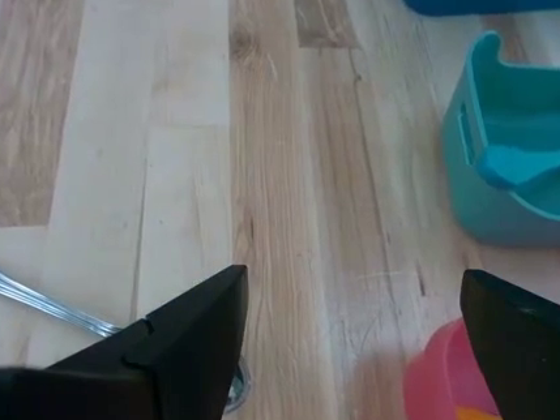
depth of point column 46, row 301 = 19.6 centimetres
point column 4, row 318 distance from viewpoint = 19.5 centimetres
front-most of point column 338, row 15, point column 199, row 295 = point column 199, row 295
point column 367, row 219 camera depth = 22.2 centimetres
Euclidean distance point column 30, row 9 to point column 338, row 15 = 18.9 centimetres
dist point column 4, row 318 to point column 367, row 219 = 17.4 centimetres
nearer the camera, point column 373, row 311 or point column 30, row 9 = point column 373, row 311
